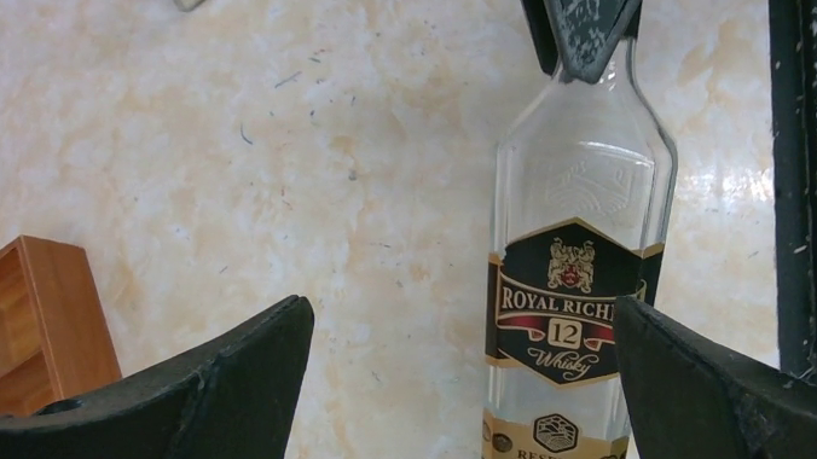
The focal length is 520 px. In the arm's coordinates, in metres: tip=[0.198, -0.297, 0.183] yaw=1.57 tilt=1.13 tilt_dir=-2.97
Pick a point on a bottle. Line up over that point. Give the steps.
Bottle: pixel (585, 176)
Spot straight below the gripper: (500, 323)
Error right in the image ≈ 0.034 m
Error up in the image ≈ 0.047 m
Image right, in the arm's axes = (cos(yaw), sin(yaw)) = (cos(1.57), sin(1.57)) = (0.001, 1.000)
Image up, in the arm's axes = (-sin(yaw), cos(yaw)) = (-1.000, 0.001)
Move = error right × image right + error up × image up = 0.034 × (0.001, 1.000) + 0.047 × (-1.000, 0.001) = (-0.047, 0.034) m
New position = tip + move = (0.198, -0.297) + (-0.047, 0.034) = (0.151, -0.263) m
Length of the move = √((-0.047)² + 0.034²) = 0.058 m
Lined up before the move (within 0.02 m)? 0.058 ≥ 0.02, so no
